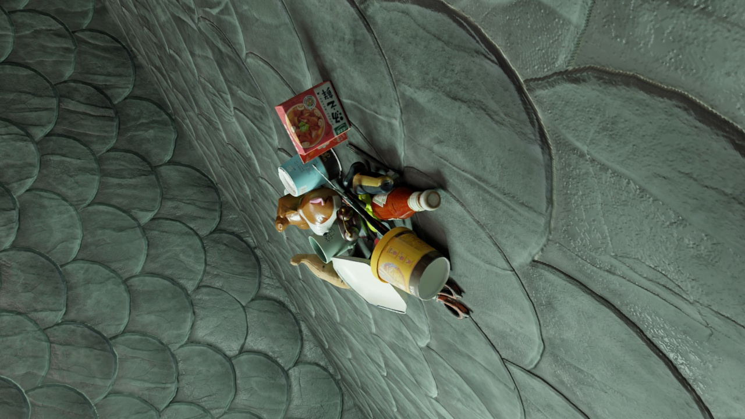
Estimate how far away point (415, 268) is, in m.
0.970
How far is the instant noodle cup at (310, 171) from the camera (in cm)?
123.7
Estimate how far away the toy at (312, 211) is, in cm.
128.3
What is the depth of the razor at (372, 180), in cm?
102.8
